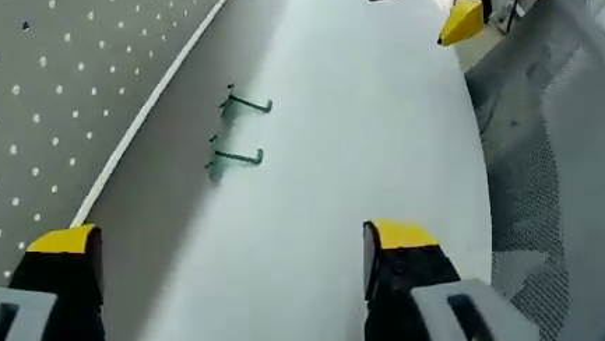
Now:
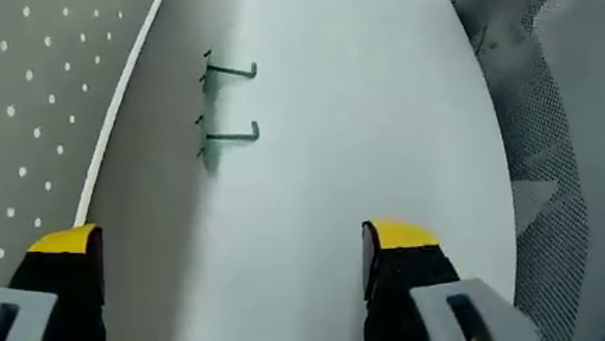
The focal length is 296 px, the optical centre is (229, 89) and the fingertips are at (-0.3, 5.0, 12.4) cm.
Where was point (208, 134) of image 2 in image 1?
[217, 151]
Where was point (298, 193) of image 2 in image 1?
[289, 213]
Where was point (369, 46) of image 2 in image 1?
[377, 101]
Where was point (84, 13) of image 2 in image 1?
[117, 47]
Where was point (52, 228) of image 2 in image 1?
[51, 226]
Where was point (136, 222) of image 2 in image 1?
[136, 218]
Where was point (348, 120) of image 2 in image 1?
[346, 160]
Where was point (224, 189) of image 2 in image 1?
[224, 199]
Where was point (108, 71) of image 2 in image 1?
[130, 102]
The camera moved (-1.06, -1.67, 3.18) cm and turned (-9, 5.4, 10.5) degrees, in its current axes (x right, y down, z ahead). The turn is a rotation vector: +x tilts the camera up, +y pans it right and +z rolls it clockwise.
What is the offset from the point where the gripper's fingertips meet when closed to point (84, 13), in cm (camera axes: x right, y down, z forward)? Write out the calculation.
In image 1: (117, 47)
Lens distortion: too large to triangulate
Depth by eye ≈ 19.2 cm
Right of the camera ≈ -10.6 cm
Down from the camera ≈ -5.6 cm
From the fingertips = (right, down, depth) − fingertips = (-10.6, -5.6, 19.2) − (-0.3, 5.0, 12.4) = (-10.3, -10.6, 6.8) cm
Between the fingers? no
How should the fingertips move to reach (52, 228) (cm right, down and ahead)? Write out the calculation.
In image 1: (51, 226)
Lens distortion: too large to triangulate
Depth by eye ≈ 15.8 cm
Right of the camera ≈ -12.0 cm
Down from the camera ≈ 9.4 cm
From the fingertips = (right, down, depth) − fingertips = (-12.0, 9.4, 15.8) − (-0.3, 5.0, 12.4) = (-11.7, 4.4, 3.4) cm
Between the fingers? no
